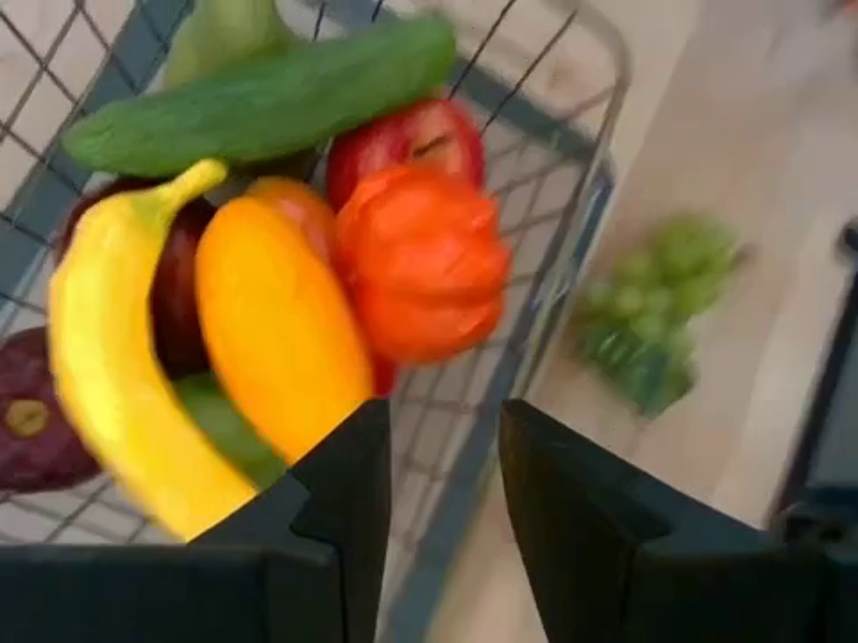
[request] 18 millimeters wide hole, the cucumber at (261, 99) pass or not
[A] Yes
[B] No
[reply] B
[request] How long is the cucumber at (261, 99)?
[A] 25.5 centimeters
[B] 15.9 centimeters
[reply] B
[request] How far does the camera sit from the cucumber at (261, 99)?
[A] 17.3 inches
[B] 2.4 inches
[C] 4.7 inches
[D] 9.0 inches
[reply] D
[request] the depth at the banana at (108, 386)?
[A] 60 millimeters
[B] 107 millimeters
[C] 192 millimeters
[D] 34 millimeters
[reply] C
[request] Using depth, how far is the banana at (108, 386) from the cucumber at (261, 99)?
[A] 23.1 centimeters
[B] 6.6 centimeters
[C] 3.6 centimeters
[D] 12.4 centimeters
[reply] D
